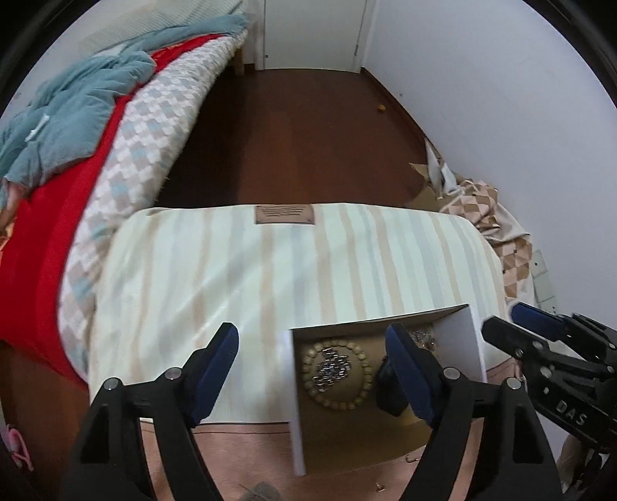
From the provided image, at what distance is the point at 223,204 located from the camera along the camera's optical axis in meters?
0.85

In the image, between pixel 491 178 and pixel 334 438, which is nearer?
pixel 334 438

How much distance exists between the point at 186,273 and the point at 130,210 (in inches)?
7.10

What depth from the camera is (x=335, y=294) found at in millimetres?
257

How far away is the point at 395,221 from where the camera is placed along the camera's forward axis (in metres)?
0.31

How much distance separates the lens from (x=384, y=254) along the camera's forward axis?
285 mm

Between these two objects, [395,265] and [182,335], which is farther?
[395,265]

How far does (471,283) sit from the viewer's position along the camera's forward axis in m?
0.28

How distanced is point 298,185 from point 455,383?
0.93m

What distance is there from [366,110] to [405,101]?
27.9 centimetres

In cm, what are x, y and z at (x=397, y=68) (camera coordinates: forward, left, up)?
(113.3, -59.6, 132.7)

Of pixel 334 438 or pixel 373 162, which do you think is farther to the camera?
pixel 373 162

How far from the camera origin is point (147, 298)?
22.8cm

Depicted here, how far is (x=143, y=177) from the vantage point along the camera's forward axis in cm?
32.1

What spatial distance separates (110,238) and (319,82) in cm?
182.4

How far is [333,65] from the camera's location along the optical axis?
156.2 cm

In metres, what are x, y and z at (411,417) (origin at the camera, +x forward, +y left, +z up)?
(0.202, -0.112, -0.172)
